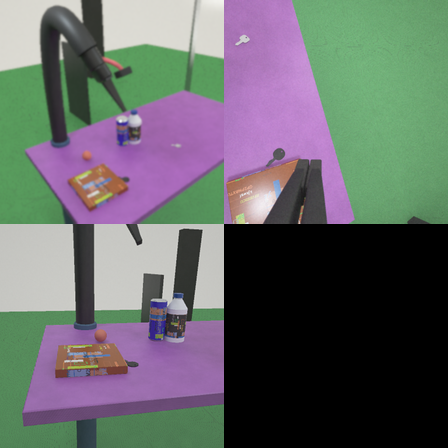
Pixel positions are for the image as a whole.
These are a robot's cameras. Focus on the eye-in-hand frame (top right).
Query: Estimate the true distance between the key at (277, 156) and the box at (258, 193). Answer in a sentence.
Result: The Euclidean distance from the key at (277, 156) to the box at (258, 193) measures 0.3 feet.
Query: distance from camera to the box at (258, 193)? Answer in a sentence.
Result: Measured from the camera, the box at (258, 193) is 1.0 feet away.
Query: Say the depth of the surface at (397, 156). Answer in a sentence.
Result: Measured from the camera, the surface at (397, 156) is 4.8 feet away.
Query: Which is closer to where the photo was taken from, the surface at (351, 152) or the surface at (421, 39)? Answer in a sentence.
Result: Checking the surface at (351, 152) against the surface at (421, 39), the one with less depth is the surface at (351, 152).
